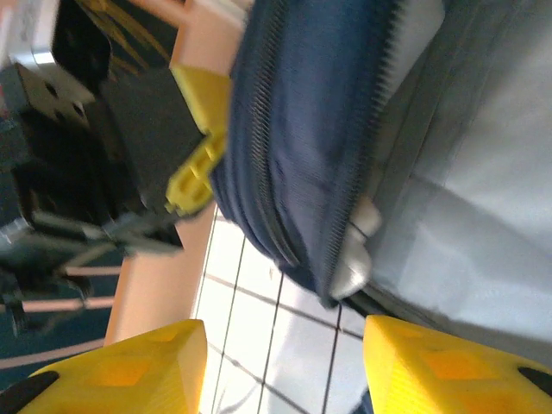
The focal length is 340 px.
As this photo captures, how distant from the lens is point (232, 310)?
1.666 feet

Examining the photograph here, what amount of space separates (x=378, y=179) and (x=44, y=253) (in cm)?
28.8

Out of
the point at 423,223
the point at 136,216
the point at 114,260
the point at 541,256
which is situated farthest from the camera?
the point at 114,260

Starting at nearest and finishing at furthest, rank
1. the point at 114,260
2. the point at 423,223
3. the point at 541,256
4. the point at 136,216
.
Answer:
the point at 136,216 → the point at 541,256 → the point at 423,223 → the point at 114,260

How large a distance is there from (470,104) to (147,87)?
27.1 cm

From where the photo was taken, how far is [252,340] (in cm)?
46.0

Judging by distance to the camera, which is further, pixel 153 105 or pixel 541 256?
pixel 541 256

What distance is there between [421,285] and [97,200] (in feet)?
0.857

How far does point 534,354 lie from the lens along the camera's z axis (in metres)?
0.227

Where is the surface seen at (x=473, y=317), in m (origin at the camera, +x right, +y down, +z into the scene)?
(0.153, 0.083, 0.262)

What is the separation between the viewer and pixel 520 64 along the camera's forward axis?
27.3cm

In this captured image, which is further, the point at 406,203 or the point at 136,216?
the point at 406,203

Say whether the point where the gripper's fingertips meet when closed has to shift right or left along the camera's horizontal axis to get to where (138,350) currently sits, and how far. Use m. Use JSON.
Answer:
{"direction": "left", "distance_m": 0.031}

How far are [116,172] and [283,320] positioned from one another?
0.328 metres

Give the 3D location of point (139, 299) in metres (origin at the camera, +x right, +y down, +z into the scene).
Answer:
(-0.245, 0.160, 0.608)

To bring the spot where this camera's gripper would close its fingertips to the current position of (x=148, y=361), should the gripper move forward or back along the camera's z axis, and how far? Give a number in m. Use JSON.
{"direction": "back", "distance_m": 0.024}

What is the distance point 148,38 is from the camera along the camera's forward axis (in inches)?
23.53

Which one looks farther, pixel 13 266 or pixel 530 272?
pixel 530 272

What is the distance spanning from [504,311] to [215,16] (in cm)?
68.7

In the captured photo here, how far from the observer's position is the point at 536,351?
22.7 centimetres

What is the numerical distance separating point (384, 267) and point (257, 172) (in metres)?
0.234

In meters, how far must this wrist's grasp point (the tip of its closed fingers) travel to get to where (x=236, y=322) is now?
0.426

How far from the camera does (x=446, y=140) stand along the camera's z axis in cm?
30.1

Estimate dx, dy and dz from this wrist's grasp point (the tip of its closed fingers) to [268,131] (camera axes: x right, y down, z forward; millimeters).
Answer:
(-4, -62, 24)

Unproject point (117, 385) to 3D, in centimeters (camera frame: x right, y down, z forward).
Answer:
(-3.0, 3.3, 6.3)

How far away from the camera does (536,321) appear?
0.234 metres

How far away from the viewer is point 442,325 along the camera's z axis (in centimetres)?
27.0
